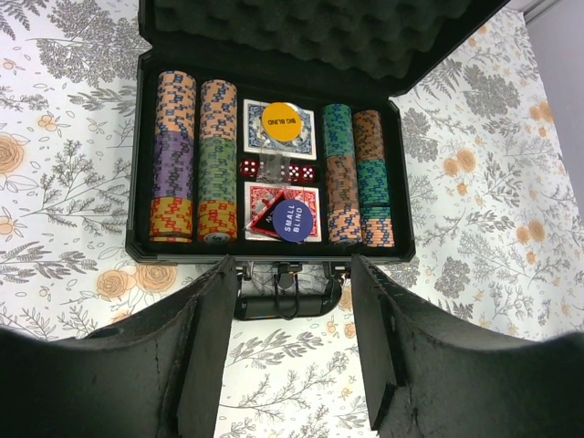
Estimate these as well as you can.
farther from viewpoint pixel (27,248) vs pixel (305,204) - pixel (305,204)
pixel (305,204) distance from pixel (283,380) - 195 mm
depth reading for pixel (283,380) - 388 mm
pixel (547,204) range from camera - 641 mm
